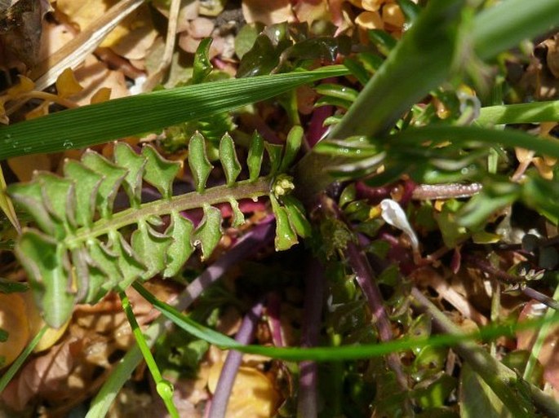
Could you work out the distance between the green stem seen at (172, 206) and the purple stem seen at (370, 293)? (in centimeters) Format: JSON -> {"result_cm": 5.8}
Could you work out the distance between the point at (177, 41) and the point at (62, 285)? (in centimeters) Format: JSON -> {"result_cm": 12.3}
Could you work out the distance between the serrated green leaflet seen at (108, 231) and the point at (94, 173)? (in centimeters) Format: JSON -> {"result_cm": 1.4}
Can you tell how far the purple stem seen at (370, 293) is from the camera? (in centimeters) Format: JSON -> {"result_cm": 26.4}
distance from camera to the serrated green leaflet seen at (108, 231)? (in centimeters) Format: JSON -> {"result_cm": 21.6}
